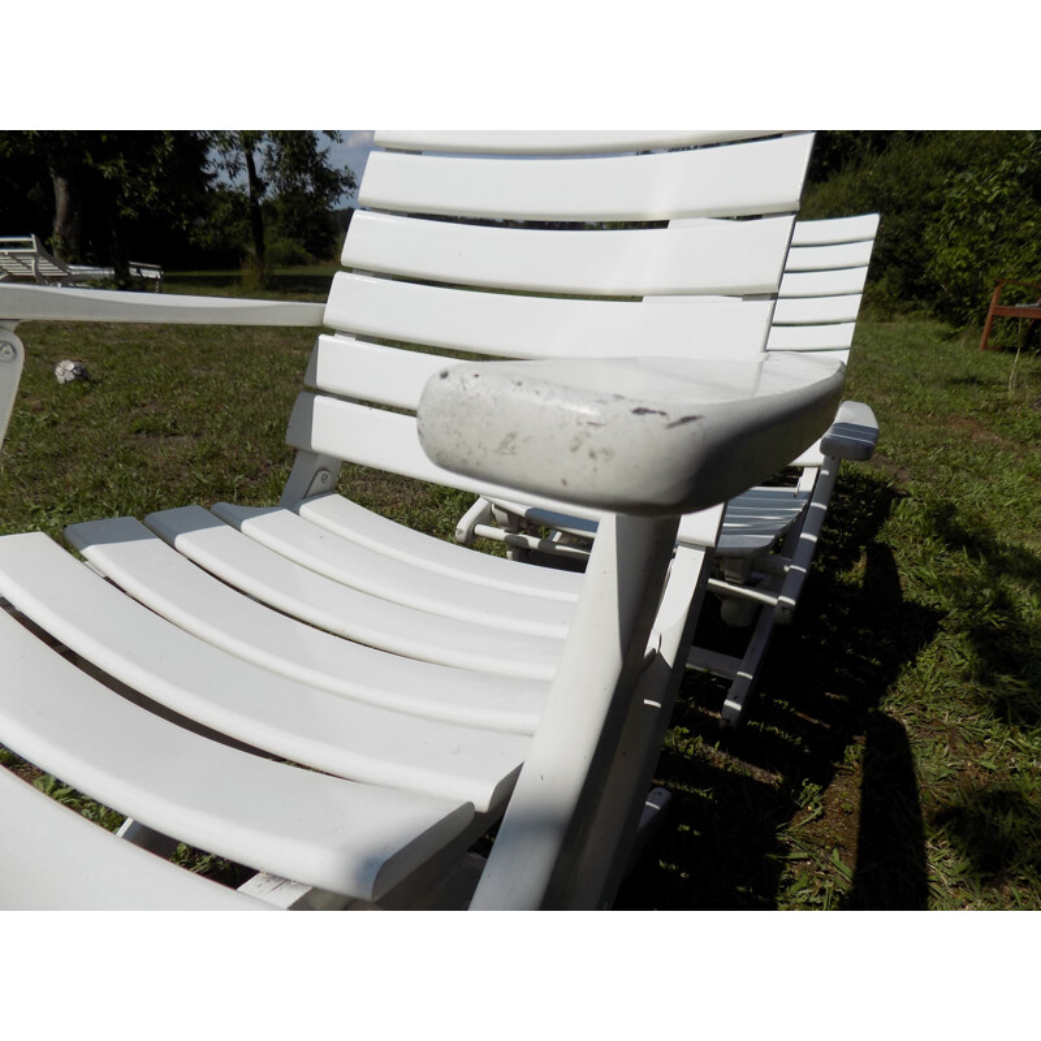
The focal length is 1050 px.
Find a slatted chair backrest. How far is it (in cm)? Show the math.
Position in the image: (541, 266)
Edges: (315, 348), (803, 176)
Apparent span = sqrt((803 - 315)**2 + (348 - 176)**2) = 517 px
True span ~ 48.0 cm
Distance = focal length * true span / apparent span = 1050 * 48.0 / 517 = 97.5 cm
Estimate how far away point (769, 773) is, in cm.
110.8
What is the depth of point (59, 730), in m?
0.642
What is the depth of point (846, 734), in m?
1.173
